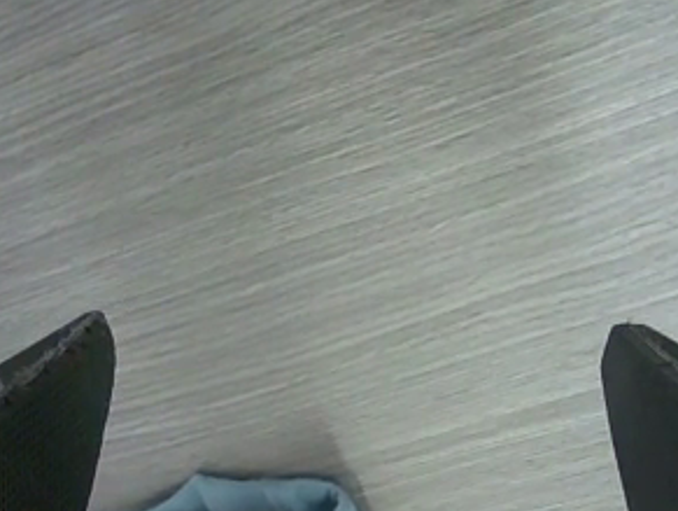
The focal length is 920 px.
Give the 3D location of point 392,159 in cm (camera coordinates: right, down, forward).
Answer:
(1.9, -3.4, 31.9)

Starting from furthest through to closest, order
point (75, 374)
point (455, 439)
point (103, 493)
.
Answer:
point (103, 493)
point (455, 439)
point (75, 374)

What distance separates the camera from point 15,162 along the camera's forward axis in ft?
1.135

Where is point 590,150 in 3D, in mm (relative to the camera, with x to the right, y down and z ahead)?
(86, -36, 305)

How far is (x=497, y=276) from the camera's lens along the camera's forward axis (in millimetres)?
325

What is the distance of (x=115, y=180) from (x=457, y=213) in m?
0.126

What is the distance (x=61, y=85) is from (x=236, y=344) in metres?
0.115

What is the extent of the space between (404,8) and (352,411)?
0.496ft

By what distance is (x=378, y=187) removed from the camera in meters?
0.323

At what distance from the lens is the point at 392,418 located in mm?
349

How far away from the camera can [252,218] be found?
0.335m

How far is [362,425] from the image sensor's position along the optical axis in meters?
0.353

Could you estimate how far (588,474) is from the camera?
342mm

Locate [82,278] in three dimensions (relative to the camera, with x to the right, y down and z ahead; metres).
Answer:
(-0.097, 0.009, 0.356)

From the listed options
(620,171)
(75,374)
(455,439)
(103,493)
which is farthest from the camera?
(103,493)

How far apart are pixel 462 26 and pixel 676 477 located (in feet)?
0.697

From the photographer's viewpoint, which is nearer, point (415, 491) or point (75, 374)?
point (75, 374)

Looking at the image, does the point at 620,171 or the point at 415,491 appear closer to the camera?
the point at 620,171

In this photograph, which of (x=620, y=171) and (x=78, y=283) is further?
(x=78, y=283)

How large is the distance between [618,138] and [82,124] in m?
0.190

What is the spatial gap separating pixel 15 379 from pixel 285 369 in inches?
9.32

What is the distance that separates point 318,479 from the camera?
0.363 m

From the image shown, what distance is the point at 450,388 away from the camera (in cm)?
34.1
